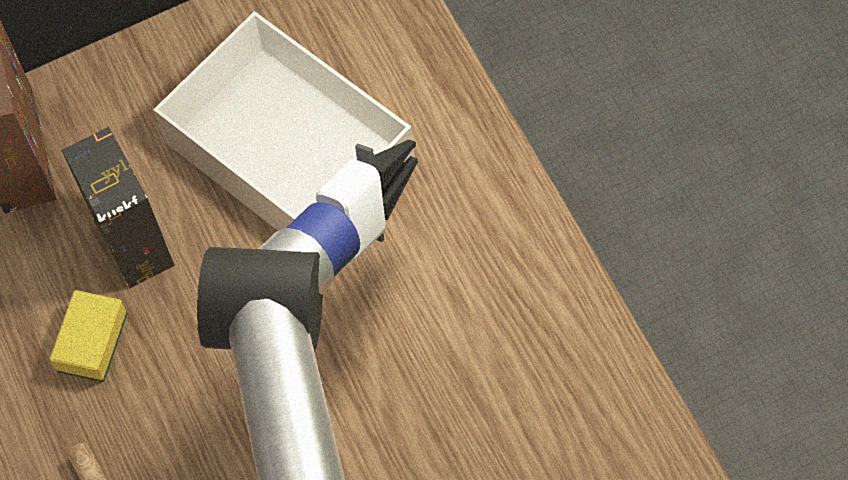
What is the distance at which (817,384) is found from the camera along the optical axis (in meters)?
3.074

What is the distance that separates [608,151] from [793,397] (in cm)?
51.1

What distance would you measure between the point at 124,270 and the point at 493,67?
47.37 inches

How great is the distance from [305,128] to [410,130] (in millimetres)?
156

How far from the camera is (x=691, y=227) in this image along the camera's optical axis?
3.203 metres

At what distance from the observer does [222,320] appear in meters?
1.920

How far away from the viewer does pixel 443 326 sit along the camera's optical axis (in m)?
2.287

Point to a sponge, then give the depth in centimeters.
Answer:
[88,336], 226.5 centimeters

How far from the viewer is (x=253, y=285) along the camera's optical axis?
1916 millimetres

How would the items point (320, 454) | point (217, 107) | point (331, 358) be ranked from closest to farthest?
point (320, 454) < point (331, 358) < point (217, 107)

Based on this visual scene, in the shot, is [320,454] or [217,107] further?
[217,107]

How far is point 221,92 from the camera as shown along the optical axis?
2.436 meters

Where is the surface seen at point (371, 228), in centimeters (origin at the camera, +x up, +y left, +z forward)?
(1.2, 5.4, 206.2)

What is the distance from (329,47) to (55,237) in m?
0.407

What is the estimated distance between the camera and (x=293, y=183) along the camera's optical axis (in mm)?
2376

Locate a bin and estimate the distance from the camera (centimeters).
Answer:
(272, 121), 241.4 centimeters

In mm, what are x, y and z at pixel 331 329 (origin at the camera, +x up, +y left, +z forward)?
(-103, 106, 2294)

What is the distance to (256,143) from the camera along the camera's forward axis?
7.881 feet

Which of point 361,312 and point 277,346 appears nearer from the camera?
point 277,346
